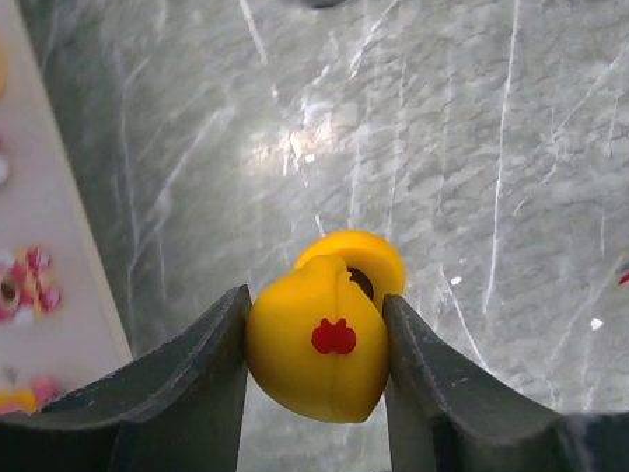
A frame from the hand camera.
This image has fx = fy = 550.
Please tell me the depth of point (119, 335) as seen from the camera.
0.402 meters.
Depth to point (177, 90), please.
0.427 meters.
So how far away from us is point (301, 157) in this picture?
0.416 meters.
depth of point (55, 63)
0.442 meters.
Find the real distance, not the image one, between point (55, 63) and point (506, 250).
0.379 meters.
